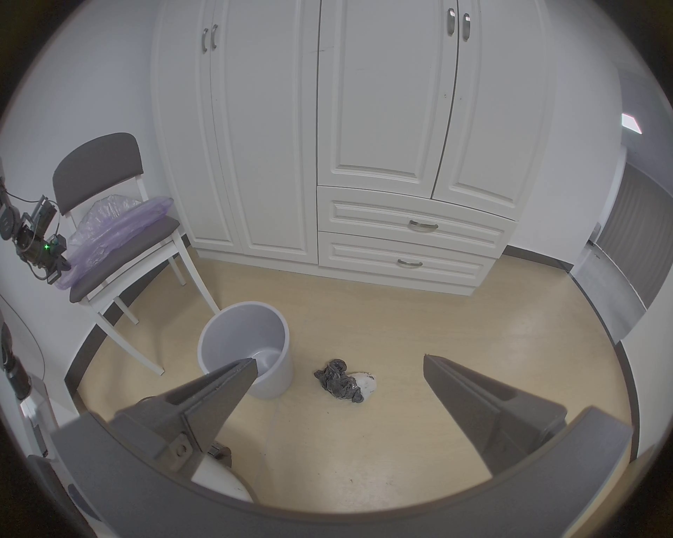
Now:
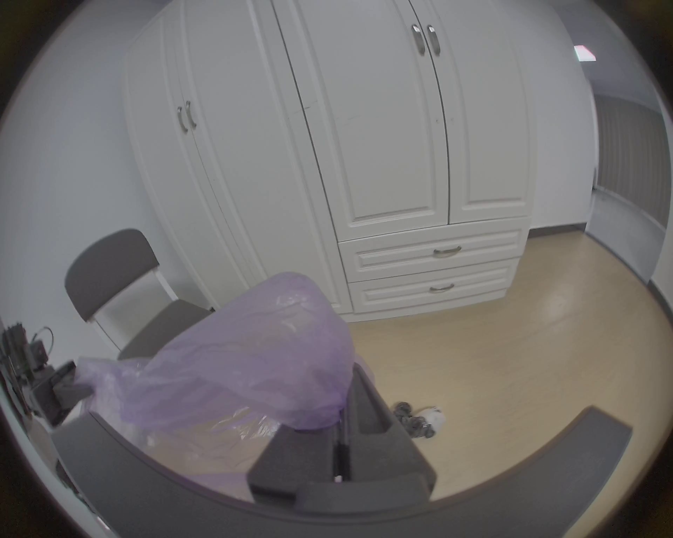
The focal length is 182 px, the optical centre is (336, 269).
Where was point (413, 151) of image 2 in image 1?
[413, 116]
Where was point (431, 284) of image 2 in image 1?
[399, 256]
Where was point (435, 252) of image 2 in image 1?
[411, 223]
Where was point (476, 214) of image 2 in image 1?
[461, 198]
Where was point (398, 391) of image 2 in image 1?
[337, 348]
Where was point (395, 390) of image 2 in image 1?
[335, 347]
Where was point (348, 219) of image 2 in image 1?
[333, 164]
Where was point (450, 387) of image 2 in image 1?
[390, 360]
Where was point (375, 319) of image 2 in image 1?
[338, 279]
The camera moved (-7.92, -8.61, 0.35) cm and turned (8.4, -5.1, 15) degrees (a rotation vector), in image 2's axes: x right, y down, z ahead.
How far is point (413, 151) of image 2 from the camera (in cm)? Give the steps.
In image 1: (413, 116)
Lens distortion: too large to triangulate
Estimated depth: about 45.6 cm
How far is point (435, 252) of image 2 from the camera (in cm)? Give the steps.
In image 1: (411, 223)
Lens distortion: too large to triangulate
Estimated depth: about 62.4 cm
